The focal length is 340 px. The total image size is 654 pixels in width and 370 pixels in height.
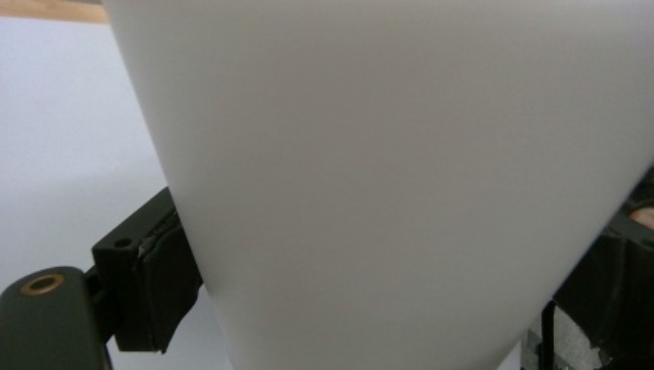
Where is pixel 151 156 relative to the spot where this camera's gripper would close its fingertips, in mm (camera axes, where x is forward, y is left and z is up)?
(133, 138, 23)

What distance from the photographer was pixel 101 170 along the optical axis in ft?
0.70

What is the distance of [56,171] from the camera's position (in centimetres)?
20.0

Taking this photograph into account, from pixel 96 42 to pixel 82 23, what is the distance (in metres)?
0.04

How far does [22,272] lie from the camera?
154 mm

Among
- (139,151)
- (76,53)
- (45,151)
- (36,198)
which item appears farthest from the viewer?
(76,53)

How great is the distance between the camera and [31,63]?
263 millimetres

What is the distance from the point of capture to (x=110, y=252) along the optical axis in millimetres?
65

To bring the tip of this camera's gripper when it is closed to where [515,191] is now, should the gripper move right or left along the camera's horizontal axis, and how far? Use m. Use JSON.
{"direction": "right", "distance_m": 0.019}

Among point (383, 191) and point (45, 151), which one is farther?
point (45, 151)

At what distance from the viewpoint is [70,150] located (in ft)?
0.71

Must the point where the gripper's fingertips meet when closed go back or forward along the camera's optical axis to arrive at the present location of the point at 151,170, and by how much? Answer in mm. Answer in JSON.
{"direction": "forward", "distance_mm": 123}

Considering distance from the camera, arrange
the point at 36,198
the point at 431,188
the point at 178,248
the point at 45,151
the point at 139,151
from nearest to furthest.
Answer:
the point at 431,188 → the point at 178,248 → the point at 36,198 → the point at 45,151 → the point at 139,151

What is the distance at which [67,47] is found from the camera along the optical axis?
299 millimetres

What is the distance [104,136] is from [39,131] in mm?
35

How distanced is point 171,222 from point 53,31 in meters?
0.35

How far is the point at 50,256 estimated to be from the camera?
164 mm

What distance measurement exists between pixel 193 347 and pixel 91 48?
0.30 meters

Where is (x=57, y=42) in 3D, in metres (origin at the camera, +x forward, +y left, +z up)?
(0.298, 0.241, 0.128)

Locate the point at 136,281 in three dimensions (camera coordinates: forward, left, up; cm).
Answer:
(6.6, 3.8, -1.9)

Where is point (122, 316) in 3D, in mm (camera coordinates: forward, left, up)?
(70, 43, -28)

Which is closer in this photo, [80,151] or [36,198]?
[36,198]

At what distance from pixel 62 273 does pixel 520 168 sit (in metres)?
0.09

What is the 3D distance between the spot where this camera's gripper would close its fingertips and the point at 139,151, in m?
0.20

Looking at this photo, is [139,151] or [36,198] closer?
[36,198]

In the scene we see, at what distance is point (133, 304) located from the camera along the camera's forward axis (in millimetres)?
68

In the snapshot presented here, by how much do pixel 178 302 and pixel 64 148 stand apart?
19.9 cm
